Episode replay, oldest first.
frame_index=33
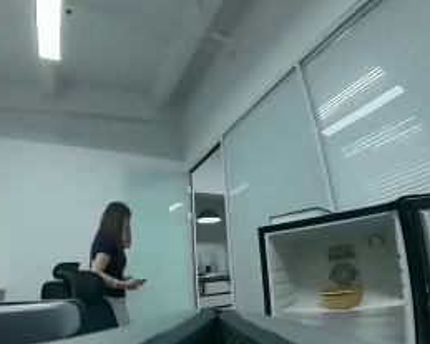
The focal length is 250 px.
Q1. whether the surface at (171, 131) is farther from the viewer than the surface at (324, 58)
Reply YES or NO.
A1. YES.

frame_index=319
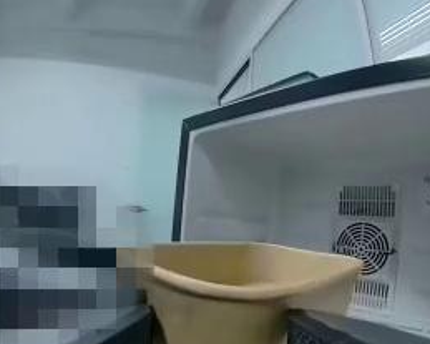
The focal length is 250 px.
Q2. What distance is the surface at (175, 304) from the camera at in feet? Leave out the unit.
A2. 0.3

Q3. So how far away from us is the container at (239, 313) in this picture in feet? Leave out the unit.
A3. 0.3

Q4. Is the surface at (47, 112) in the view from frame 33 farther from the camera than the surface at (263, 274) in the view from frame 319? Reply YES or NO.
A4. YES.

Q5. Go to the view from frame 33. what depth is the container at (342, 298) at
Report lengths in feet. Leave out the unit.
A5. 1.9

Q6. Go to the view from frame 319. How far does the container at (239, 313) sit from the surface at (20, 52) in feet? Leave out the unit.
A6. 10.9

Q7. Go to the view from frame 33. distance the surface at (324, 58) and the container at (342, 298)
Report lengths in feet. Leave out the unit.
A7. 4.6

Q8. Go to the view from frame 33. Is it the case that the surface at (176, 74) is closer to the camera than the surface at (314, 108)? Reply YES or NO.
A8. NO.

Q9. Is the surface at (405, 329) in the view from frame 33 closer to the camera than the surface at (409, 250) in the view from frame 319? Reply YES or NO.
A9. NO.

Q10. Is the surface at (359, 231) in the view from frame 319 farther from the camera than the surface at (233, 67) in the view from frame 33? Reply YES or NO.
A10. NO.

